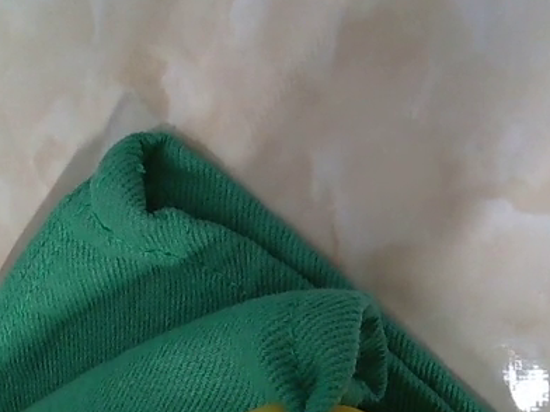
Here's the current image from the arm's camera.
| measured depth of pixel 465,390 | 11.6 centimeters |
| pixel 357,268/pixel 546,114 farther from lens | pixel 357,268 |
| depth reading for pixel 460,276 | 11.0 centimeters |
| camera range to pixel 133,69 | 12.0 centimeters |
